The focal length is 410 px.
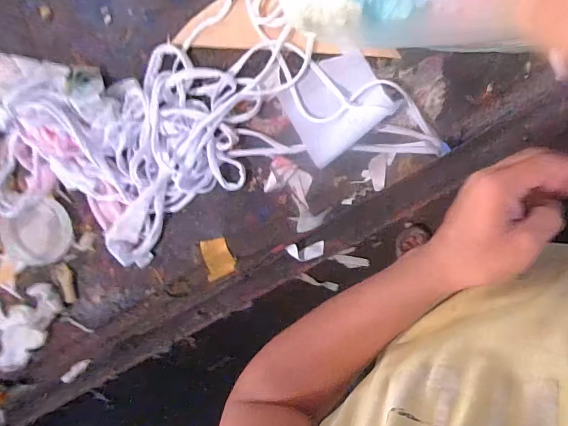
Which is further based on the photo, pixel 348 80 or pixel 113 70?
pixel 113 70

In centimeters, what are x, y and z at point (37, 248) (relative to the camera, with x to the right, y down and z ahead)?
(-33.5, 5.3, 62.9)

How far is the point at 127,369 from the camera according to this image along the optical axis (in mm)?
614

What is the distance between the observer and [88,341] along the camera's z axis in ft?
2.05

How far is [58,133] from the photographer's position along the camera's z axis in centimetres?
56.0

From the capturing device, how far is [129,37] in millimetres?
588

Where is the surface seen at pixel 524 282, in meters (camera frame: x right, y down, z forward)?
(0.217, 0.062, 0.341)

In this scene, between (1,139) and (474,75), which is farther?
(1,139)

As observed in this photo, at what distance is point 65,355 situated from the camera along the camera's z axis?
64.2 cm

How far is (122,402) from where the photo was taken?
2.010ft

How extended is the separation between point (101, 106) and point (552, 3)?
500 mm

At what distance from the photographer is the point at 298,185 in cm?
52.1

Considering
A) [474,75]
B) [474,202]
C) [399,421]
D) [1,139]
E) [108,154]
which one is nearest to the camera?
[399,421]

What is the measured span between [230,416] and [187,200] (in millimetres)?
273

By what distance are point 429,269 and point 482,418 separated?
0.14 meters

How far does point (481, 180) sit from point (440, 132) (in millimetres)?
176

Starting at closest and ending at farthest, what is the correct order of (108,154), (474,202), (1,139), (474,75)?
(474,202) < (474,75) < (108,154) < (1,139)

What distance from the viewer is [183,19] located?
1.881 feet

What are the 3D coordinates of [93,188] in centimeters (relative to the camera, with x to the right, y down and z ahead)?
(-23.6, -2.8, 57.4)

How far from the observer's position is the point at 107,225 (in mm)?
573

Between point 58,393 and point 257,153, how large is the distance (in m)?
0.47

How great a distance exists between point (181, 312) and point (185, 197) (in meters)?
0.16

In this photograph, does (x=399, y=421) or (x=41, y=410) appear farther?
(x=41, y=410)
